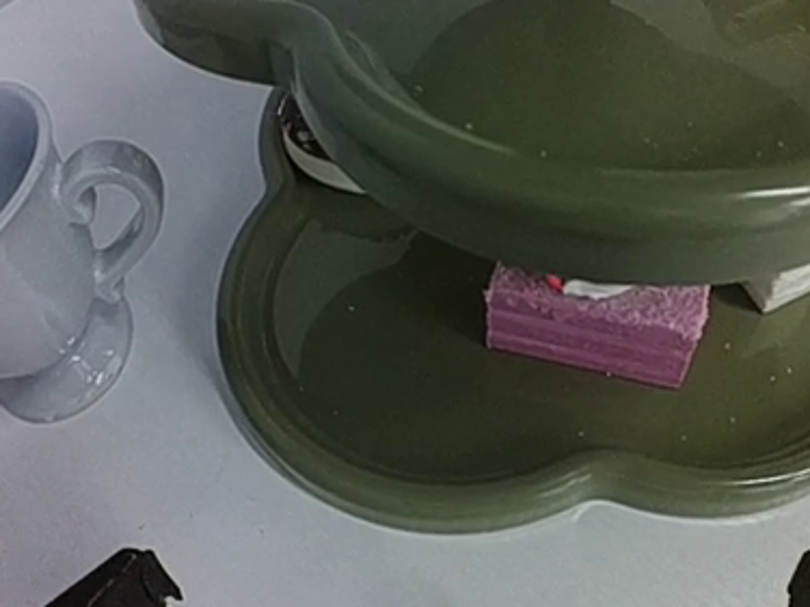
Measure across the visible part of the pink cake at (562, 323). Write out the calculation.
Actual span ≈ 6.7 cm
Edges: (486, 316), (701, 338)
Span in pixels = √((701 - 486)² + (338 - 316)²) = 216 px
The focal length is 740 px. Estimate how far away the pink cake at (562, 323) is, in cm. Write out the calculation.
Distance = focal length × actual span / span in pixels = 740 × 6.7 / 216 = 23.0 cm
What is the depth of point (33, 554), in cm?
19.7
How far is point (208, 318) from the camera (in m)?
0.26
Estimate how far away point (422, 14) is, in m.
0.15
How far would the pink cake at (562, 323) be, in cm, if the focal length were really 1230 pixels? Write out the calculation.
Distance = focal length × actual span / span in pixels = 1230 × 6.7 / 216 = 38.2 cm
